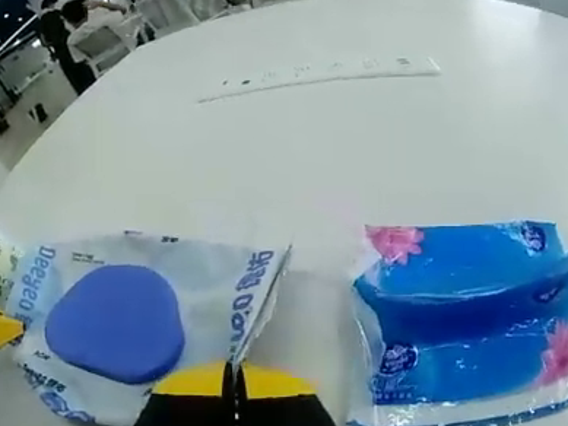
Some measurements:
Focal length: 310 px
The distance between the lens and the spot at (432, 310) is 0.107 m.
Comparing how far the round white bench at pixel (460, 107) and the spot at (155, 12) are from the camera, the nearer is the round white bench at pixel (460, 107).
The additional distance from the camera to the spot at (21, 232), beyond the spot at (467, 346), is 0.162 m.
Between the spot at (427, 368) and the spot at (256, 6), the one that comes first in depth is the spot at (427, 368).
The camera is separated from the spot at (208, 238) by 0.202 m.
